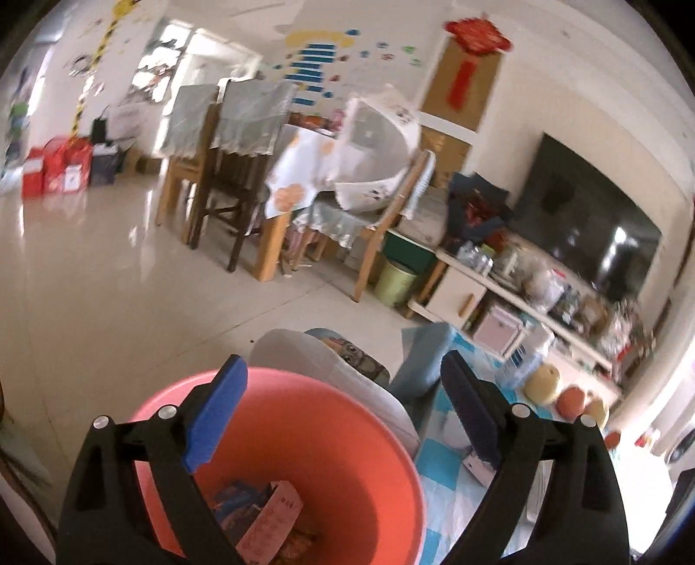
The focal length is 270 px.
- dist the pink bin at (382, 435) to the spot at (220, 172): 1.38 m.
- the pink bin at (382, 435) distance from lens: 0.19 m.
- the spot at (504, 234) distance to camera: 1.41 m.
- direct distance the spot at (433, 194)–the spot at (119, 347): 1.71 m.
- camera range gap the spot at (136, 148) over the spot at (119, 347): 1.33 m.
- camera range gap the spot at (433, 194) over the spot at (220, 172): 0.30 m.
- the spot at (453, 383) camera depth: 0.10 m.
